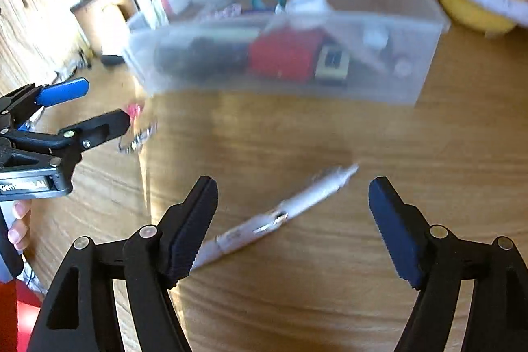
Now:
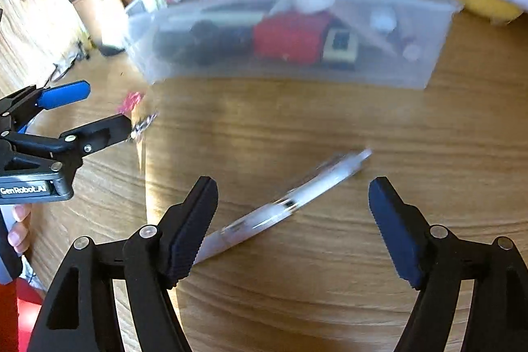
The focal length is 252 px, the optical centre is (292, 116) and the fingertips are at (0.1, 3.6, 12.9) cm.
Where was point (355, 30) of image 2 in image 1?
[347, 48]
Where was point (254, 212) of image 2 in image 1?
[250, 221]
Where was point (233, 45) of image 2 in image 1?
[230, 61]
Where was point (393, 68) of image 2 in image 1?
[384, 85]
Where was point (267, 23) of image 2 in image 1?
[262, 40]
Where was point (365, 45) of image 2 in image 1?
[357, 62]
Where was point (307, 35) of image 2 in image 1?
[301, 52]
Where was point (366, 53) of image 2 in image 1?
[358, 70]
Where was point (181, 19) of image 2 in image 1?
[180, 34]
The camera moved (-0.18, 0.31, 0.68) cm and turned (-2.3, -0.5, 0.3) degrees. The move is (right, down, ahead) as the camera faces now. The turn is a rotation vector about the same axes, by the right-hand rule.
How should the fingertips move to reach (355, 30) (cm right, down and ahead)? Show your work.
Match in image 1: (347, 48)
Lens distortion: small
Corrected for the turn = (347, 48) rotated by (2.3, 0.5, -0.3) degrees = (350, 37)
Parallax in y = 37 − 30 = 7 px, too small to triangulate
Estimated depth ≈ 14.1 cm
Right of the camera ≈ 3.7 cm
Down from the camera ≈ -5.1 cm
Offset = (right, down, depth) − fingertips = (3.7, -5.1, 14.1) − (0.1, 3.6, 12.9) = (3.6, -8.7, 1.2) cm
Between the fingers? no
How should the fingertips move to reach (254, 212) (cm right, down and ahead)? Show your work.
Match in image 1: (250, 221)
Lens distortion: small
Corrected for the turn = (250, 221) rotated by (2.3, 0.5, -0.3) degrees = (253, 209)
Parallax in y = 209 − 212 = -3 px, too small to triangulate
Estimated depth ≈ 12.2 cm
Right of the camera ≈ -2.0 cm
Down from the camera ≈ 5.0 cm
Offset = (right, down, depth) − fingertips = (-2.0, 5.0, 12.2) − (0.1, 3.6, 12.9) = (-2.1, 1.4, -0.7) cm
Between the fingers? maybe
